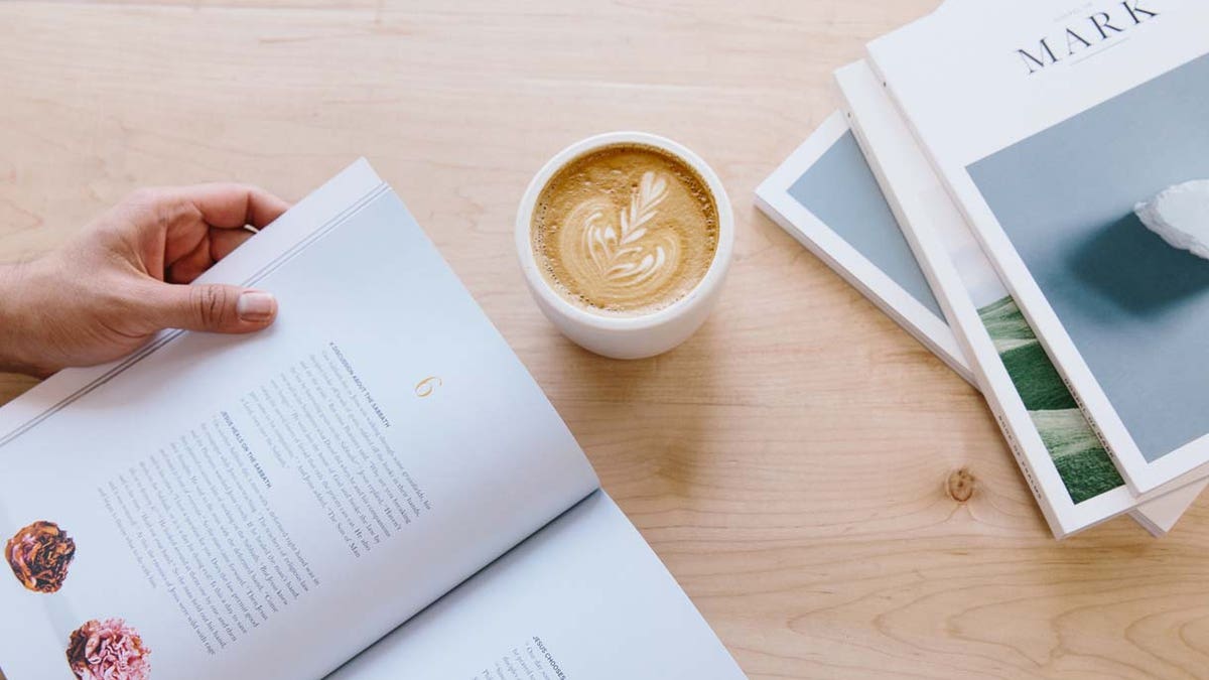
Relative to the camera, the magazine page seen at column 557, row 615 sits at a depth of 54 cm.
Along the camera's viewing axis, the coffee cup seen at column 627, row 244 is 54 cm out.
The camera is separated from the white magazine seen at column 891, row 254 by 59 cm.
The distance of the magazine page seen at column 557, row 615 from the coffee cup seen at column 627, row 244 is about 16 cm.
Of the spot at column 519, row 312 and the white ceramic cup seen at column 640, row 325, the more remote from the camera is the spot at column 519, row 312.
